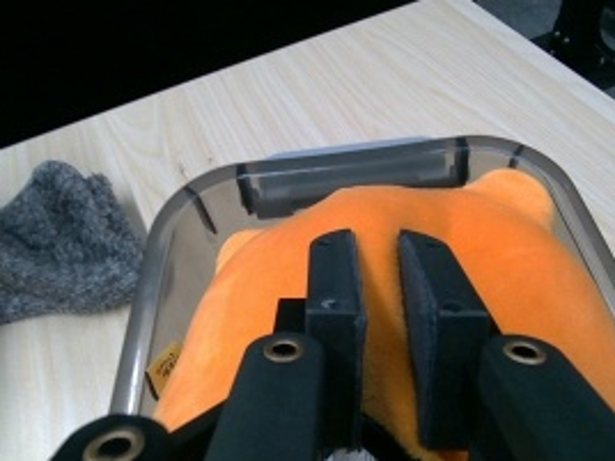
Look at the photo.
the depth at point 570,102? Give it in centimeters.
The depth is 40.1 cm.

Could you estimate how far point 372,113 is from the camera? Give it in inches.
Its depth is about 16.6 in.

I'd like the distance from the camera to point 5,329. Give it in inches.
About 13.2 in from the camera.

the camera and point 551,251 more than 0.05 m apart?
Yes

